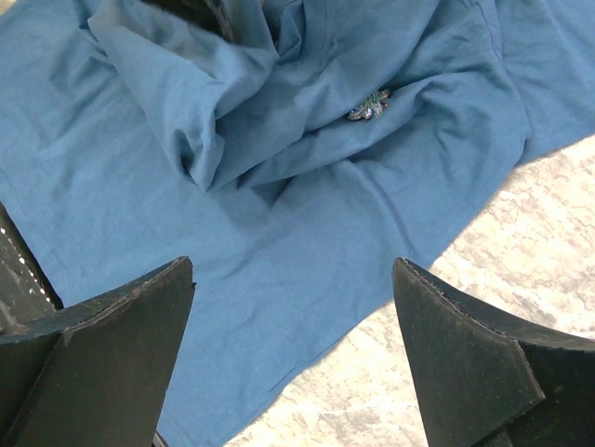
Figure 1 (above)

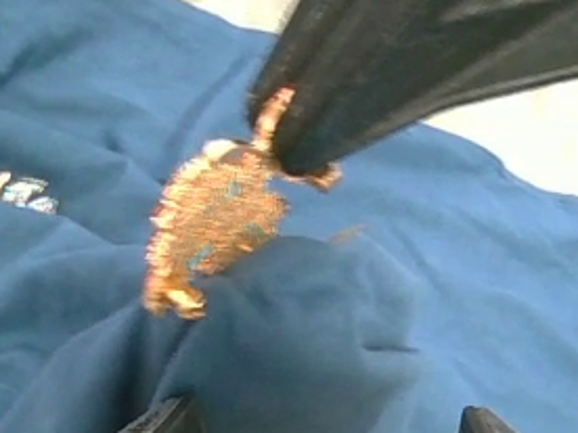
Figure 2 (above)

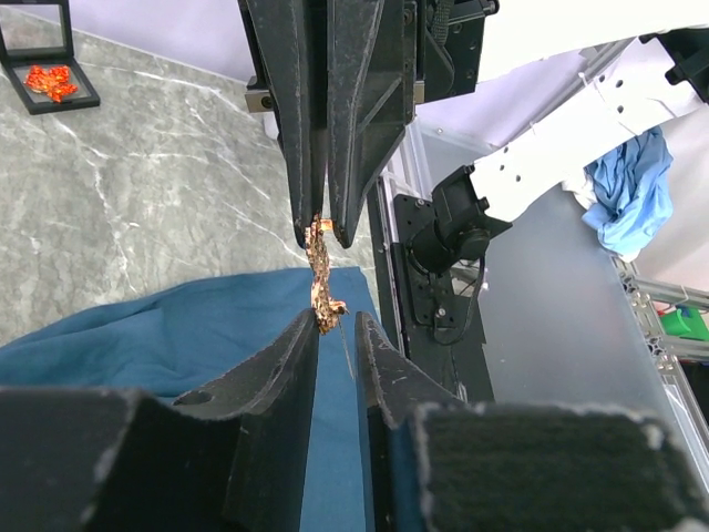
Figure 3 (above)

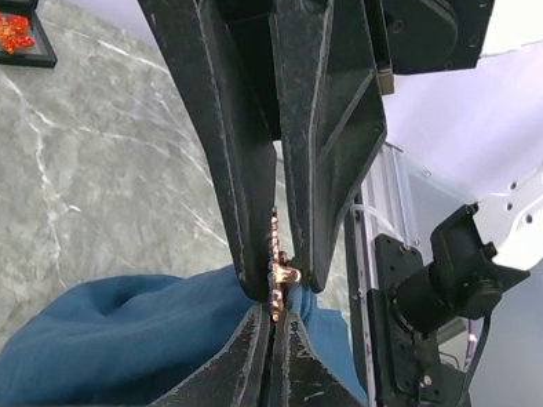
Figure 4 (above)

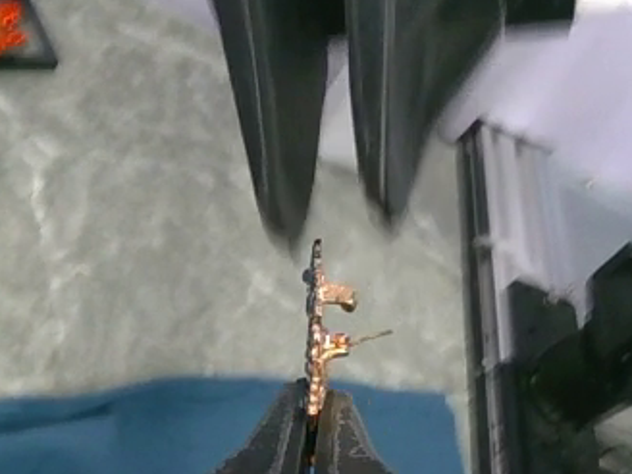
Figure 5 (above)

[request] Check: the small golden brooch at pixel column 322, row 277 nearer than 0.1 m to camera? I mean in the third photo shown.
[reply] No.
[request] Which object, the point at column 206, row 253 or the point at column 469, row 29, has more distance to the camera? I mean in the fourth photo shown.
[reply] The point at column 206, row 253.
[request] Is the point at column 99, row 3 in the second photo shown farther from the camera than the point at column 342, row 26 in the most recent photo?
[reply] Yes.
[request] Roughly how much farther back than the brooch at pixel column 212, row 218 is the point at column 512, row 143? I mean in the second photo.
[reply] About 0.27 m.
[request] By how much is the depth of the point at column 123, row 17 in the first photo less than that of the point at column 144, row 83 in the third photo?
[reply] 0.22 m.
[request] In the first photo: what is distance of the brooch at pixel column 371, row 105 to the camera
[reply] About 0.29 m.
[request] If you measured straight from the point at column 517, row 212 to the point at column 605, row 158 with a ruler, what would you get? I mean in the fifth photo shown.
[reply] About 0.16 m.
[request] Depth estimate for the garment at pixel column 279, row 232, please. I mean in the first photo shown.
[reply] About 0.32 m.
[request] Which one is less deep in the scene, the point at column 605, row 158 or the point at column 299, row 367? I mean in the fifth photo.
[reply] The point at column 299, row 367.
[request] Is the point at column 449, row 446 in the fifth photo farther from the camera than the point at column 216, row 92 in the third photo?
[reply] No.
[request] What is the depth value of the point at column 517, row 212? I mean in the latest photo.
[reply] About 0.69 m.
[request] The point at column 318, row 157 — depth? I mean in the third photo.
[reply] About 0.14 m.
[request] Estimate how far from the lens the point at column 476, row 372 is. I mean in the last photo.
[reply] About 0.55 m.
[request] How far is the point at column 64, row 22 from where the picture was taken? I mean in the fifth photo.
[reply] About 0.56 m.
